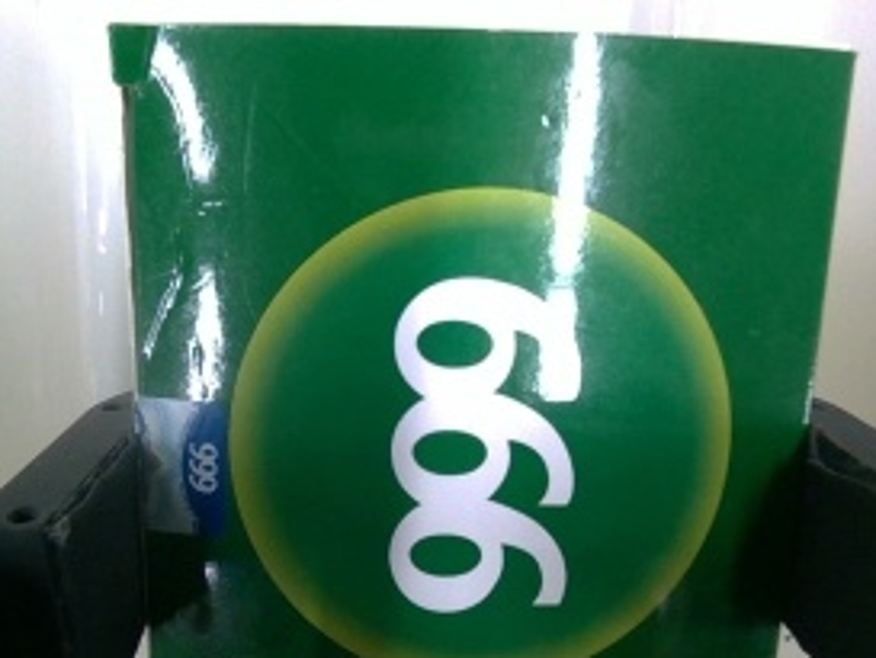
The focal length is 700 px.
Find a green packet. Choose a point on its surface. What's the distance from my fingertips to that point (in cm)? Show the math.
Where the fingertips would meet: pixel (451, 425), depth ~ 11.2 cm
Green packet: pixel (479, 232), depth ~ 7.1 cm
Forward = object depth - fingertip depth = 7.1 - 11.2 = -4.1 cm
Right of the fingertips ~ 0.0 cm
Down from the fingertips ~ -2.2 cm
Distance = sqrt(forward**2 + right**2 + down**2) = sqrt((-4.1)**2 + 0.0**2 + (-2.2)**2) = 4.7 cm
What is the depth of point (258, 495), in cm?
7.5
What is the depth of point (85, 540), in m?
0.067
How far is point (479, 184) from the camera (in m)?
0.070
